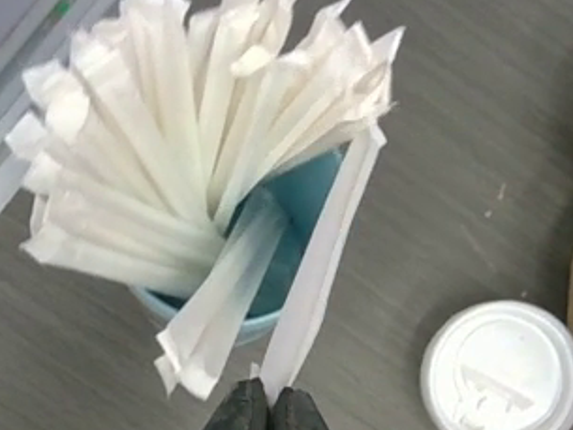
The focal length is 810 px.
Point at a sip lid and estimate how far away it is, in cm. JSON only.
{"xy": [504, 361], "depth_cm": 47.8}
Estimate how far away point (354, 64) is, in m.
0.28
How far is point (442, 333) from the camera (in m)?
0.47
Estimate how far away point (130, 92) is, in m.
0.28
